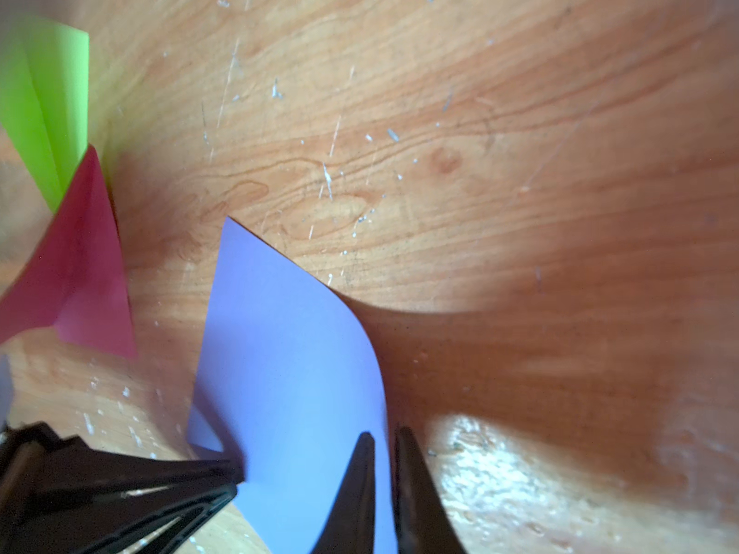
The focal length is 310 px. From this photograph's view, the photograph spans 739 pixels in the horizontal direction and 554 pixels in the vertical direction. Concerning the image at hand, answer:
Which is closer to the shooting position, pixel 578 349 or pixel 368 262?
pixel 578 349

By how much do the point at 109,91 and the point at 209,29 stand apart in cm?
10.8

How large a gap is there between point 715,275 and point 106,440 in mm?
403

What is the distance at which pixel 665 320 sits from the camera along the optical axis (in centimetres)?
7.3

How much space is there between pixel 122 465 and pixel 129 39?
0.720 ft

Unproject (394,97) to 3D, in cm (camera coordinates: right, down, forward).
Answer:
(0.9, -5.7, 10.4)

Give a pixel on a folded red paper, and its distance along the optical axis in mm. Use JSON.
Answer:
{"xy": [79, 269], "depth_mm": 264}

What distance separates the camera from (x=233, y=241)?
0.158 m

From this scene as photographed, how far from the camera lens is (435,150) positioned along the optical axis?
0.098m

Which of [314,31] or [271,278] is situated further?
[271,278]

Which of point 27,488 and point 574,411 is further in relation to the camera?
point 27,488

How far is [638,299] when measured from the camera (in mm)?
75

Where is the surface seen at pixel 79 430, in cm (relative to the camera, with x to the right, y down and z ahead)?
(-28.3, 14.1, 32.2)

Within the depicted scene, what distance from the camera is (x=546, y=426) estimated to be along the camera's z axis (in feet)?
0.298

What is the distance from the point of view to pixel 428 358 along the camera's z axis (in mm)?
109

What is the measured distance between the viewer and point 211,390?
185 millimetres

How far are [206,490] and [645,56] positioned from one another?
8.89 inches

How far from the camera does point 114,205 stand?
223 millimetres
